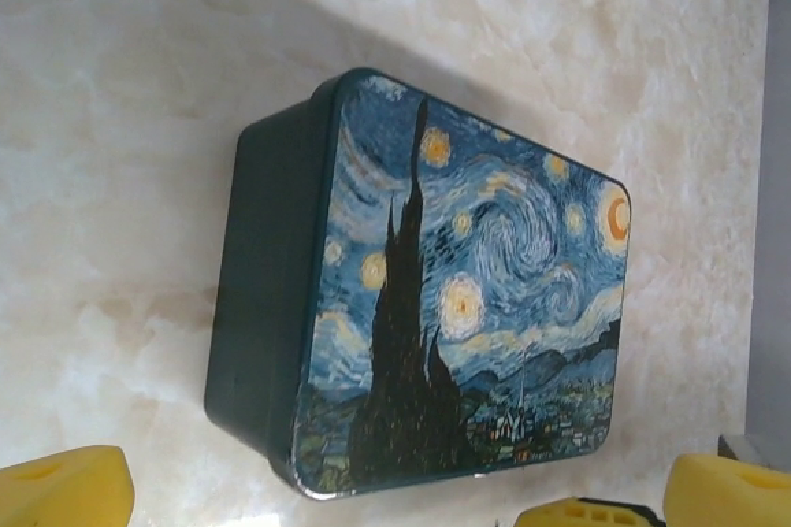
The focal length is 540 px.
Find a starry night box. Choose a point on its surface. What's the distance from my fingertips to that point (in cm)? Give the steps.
Where the fingertips would meet: pixel (399, 477), depth ~ 9.4 cm
Starry night box: pixel (418, 330), depth ~ 17.6 cm
Ahead = object depth - fingertip depth = 17.6 - 9.4 = 8.2 cm
Right of the fingertips ~ 0.7 cm
Down from the fingertips ~ -1.8 cm
Distance = sqrt(ahead**2 + right**2 + down**2) = sqrt(8.2**2 + 0.7**2 + (-1.8)**2) = 8.4 cm
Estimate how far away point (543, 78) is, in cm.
33.6
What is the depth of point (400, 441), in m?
0.17
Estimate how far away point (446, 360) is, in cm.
18.5
